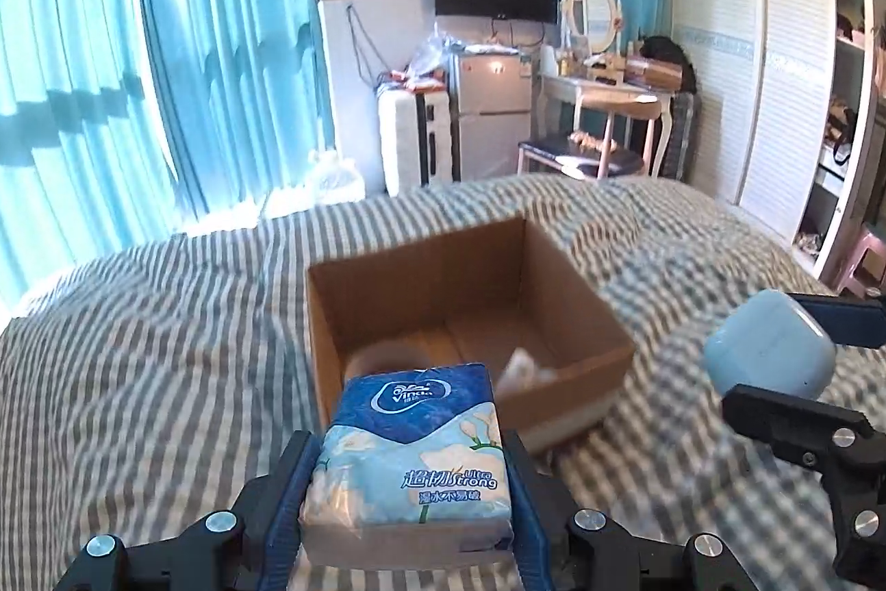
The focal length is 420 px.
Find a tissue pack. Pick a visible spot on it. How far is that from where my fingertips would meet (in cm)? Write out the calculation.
Where the fingertips would meet: at (401, 444), depth ≈ 13.1 cm
Tissue pack: at (409, 487), depth ≈ 9.2 cm
Forward = object depth - fingertip depth = 9.2 - 13.1 = -3.9 cm
Right of the fingertips ≈ 0.2 cm
Down from the fingertips ≈ 0.0 cm
Straight-line distance = √(forward² + right² + down²) = √((-3.9)² + 0.2² + 0.0²) = 3.9 cm
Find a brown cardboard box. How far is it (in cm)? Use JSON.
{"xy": [478, 293], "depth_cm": 42.5}
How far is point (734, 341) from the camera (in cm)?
11.0
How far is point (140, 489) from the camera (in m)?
0.244
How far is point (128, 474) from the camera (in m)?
0.253
